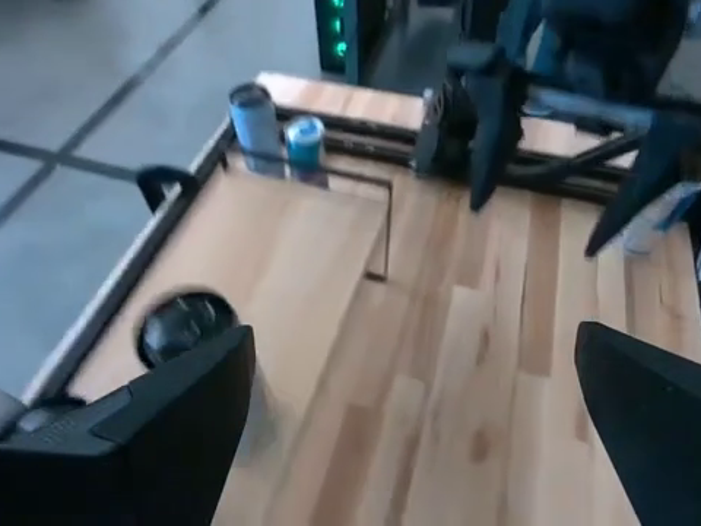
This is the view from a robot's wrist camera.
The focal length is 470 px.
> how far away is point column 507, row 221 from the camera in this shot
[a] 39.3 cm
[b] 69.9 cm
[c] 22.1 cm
b
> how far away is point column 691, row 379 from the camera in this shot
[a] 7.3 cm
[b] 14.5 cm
a
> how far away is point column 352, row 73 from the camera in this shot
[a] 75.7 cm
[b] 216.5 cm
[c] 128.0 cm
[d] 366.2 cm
b
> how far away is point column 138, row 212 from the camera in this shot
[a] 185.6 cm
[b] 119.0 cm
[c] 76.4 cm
a
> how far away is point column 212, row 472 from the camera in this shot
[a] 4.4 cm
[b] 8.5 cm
b
